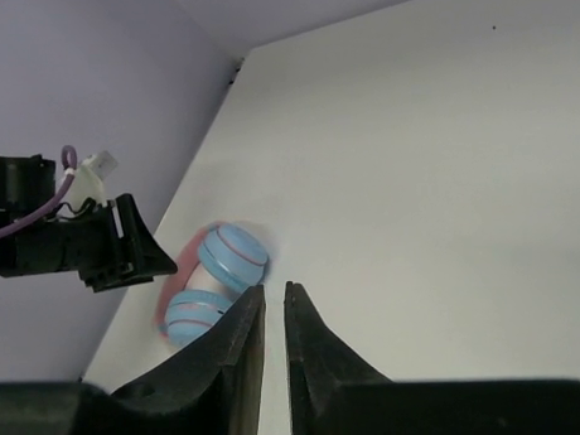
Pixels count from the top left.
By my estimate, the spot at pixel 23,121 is 75.9 centimetres from the camera.
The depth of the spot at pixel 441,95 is 55.4 centimetres.
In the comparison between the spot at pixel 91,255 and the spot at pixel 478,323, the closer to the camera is the spot at pixel 478,323.
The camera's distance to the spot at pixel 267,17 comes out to 86.5 centimetres.
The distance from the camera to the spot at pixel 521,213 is 42.2 centimetres.
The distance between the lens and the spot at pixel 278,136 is 73.4 centimetres.
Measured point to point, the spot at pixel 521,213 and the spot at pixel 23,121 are 70.6 centimetres apart.
